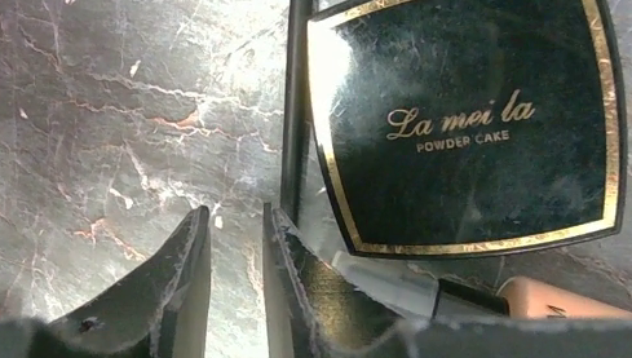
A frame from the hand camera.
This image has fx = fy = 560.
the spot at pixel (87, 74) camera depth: 6.6 in
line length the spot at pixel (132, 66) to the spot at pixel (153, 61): 0.3 in
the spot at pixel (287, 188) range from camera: 6.4 in
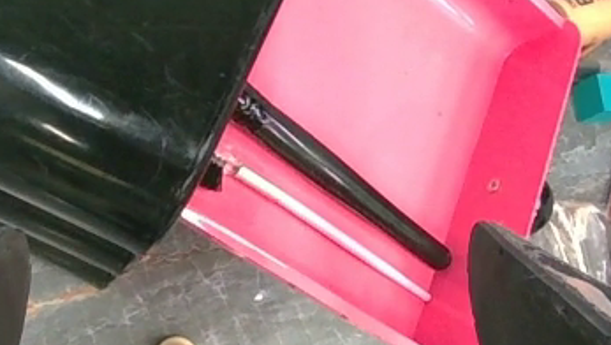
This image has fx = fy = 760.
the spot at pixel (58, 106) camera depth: 8.2 in
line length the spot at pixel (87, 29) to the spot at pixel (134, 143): 1.4 in
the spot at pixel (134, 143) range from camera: 8.4 in
